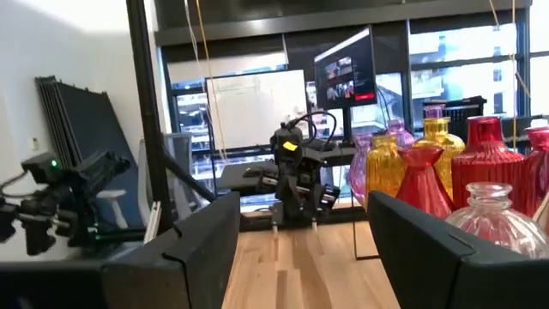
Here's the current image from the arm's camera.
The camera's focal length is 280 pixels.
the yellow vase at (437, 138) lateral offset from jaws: Right 7.6 inches.
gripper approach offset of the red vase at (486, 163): 5.5 inches.
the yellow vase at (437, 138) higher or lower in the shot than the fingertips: Higher.
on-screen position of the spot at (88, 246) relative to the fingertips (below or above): Below.
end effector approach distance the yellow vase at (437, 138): 9.7 inches.
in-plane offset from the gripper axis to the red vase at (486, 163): Right 7.1 inches; down 1.6 inches.
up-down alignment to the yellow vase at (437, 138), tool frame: Down 2.0 inches.
